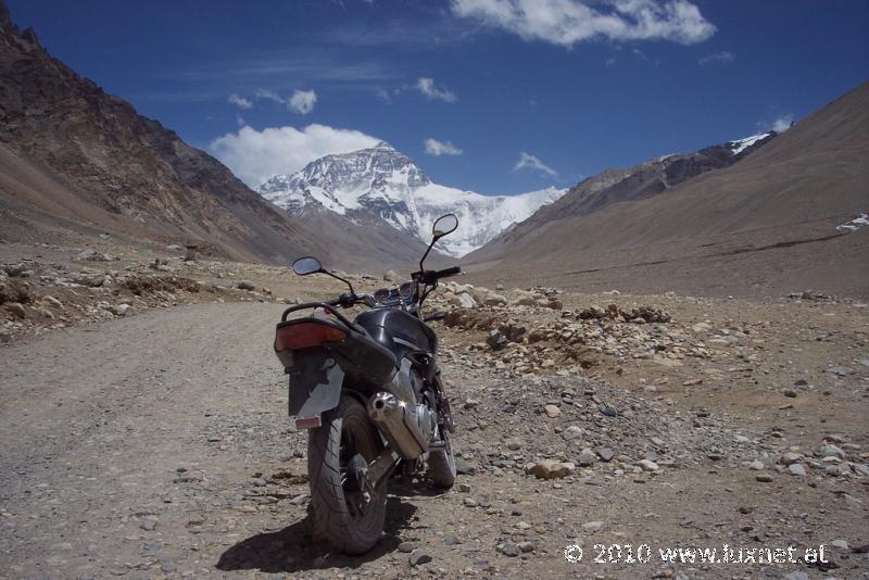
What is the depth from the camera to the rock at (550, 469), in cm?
539.5
